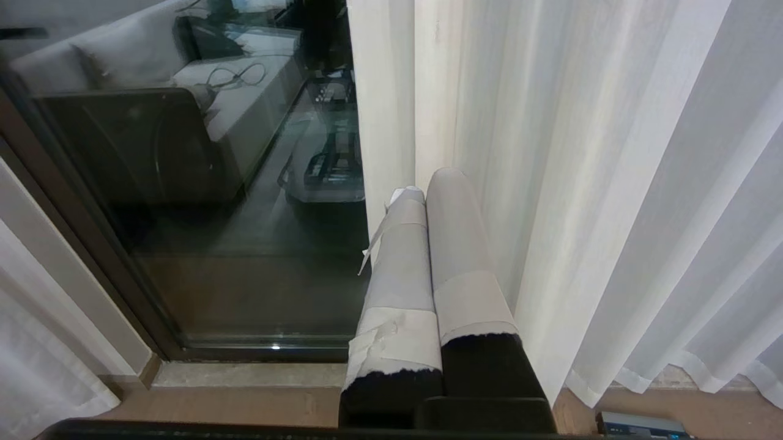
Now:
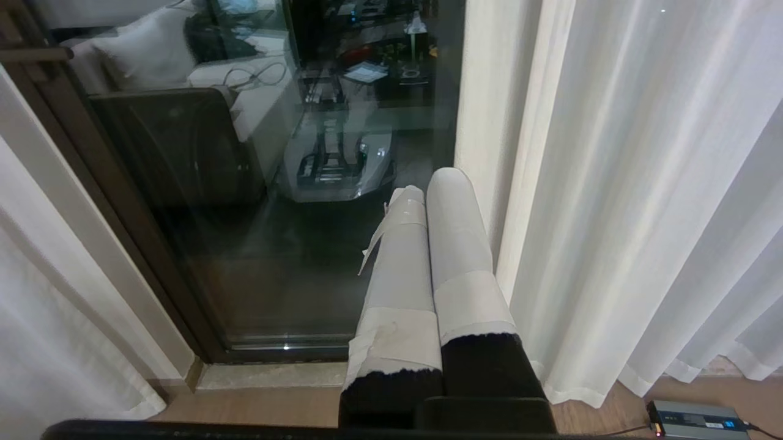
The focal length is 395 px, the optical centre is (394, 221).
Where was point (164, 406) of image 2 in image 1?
[117, 402]
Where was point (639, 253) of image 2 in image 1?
[561, 263]
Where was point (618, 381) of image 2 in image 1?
[569, 391]
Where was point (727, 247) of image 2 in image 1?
[657, 258]
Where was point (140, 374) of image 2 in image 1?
[90, 371]
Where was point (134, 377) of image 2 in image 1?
[84, 374]
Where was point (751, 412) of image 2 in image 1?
[699, 426]
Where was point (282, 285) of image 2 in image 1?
[231, 284]
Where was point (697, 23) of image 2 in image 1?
[588, 31]
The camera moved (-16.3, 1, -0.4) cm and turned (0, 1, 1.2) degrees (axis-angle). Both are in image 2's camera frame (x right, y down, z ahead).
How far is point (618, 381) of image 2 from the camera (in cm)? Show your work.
Match in image 1: (569, 391)
Lens distortion: small
With the camera's turn undone = (569, 391) rotated by (0, -1, -1.2) degrees = (564, 386)
Parallax in x = 564 - 618 = -54 px
Pixels from centre = 564 - 394 = 170 px
Depth = (focal length · move right - pixels from centre · move ahead) / parallax = (395 · (-16.3) - 170 · (-0.4)) / (-54) = (-6438.5 - (-68)) / (-54) = -6370.5 / (-54) = 118.0 cm
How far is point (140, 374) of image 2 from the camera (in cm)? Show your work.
Match in image 1: (90, 371)
Lens distortion: small
With the camera's turn undone = (90, 371) rotated by (0, -1, -1.2) degrees = (82, 380)
Parallax in x = 82 - 140 = -58 px
Pixels from centre = 82 - 394 = -312 px
Depth = (focal length · move right - pixels from centre · move ahead) / parallax = (395 · (-16.3) - (-312) · (-0.4)) / (-58) = (-6438.5 - 124.8) / (-58) = -6563.3 / (-58) = 113.2 cm
